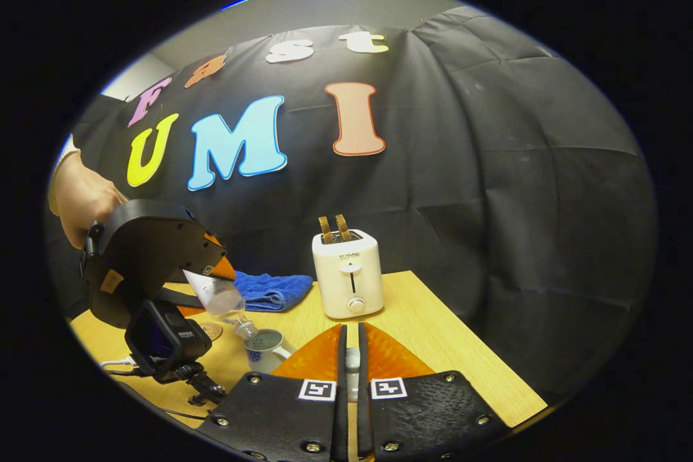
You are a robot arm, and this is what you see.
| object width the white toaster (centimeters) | 12 |
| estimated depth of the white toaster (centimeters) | 35 |
